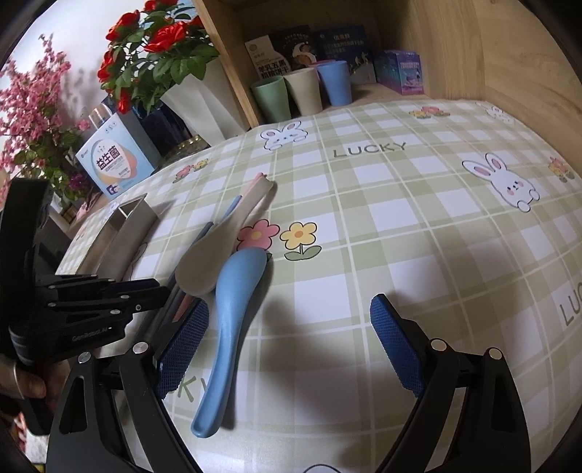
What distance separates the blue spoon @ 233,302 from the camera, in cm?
14.2 cm.
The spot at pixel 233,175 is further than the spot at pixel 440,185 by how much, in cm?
12.5 cm.
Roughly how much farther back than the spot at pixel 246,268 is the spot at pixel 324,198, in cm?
4.5 cm.
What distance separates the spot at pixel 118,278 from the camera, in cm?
22.3 cm.
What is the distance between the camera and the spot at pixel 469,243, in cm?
12.5 cm.
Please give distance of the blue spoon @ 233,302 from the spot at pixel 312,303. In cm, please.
5.2 cm.
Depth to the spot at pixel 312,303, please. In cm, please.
14.1 cm.
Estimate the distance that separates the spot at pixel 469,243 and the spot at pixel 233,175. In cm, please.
28.3 cm.
